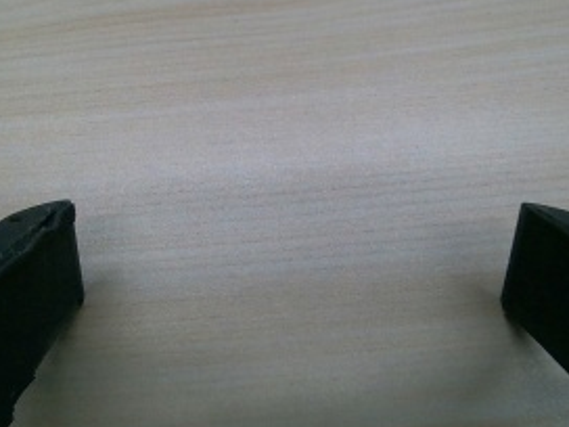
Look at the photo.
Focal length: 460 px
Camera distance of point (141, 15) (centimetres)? Roughly 13.2 centimetres.
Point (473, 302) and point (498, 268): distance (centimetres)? Roughly 1.0 centimetres.
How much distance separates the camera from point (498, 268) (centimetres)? Roughly 10.5 centimetres.
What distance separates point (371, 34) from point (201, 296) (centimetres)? Roughly 8.9 centimetres.
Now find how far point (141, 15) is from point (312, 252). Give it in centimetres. Roughly 8.9 centimetres.
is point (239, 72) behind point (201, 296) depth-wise Yes.
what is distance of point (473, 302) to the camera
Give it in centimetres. Roughly 10.2 centimetres.
